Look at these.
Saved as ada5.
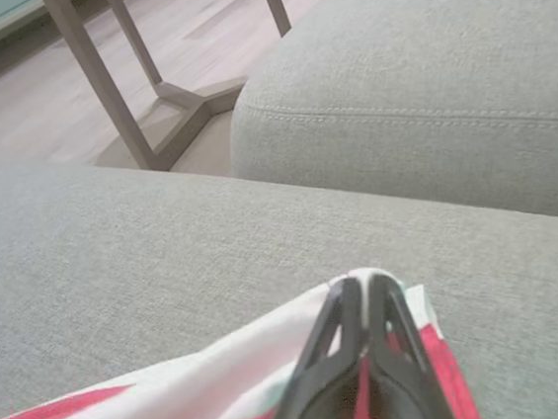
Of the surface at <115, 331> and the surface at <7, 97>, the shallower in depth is the surface at <115, 331>.
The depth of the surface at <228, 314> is 199 mm.
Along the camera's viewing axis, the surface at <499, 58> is 337 mm out.
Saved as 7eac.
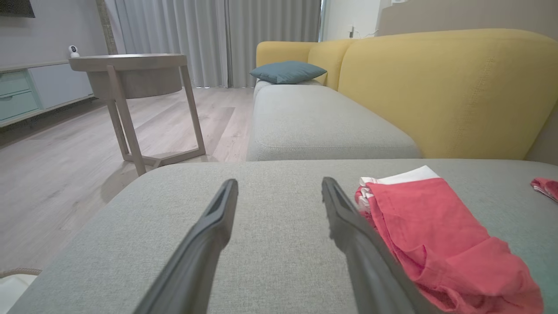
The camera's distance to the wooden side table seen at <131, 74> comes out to 798 mm.
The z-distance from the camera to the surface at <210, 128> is 1751 mm.
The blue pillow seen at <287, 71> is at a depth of 1648 mm.
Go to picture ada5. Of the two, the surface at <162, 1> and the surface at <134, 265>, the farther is the surface at <162, 1>.
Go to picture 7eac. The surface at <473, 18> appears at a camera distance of 837 mm.
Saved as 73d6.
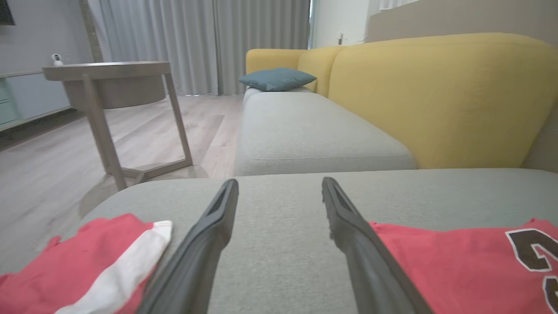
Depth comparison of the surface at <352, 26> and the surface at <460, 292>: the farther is the surface at <352, 26>.
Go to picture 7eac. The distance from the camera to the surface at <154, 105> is 2425 mm.
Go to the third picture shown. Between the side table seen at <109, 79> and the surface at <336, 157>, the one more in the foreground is the surface at <336, 157>.
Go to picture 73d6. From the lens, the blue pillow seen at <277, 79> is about 1614 mm away.
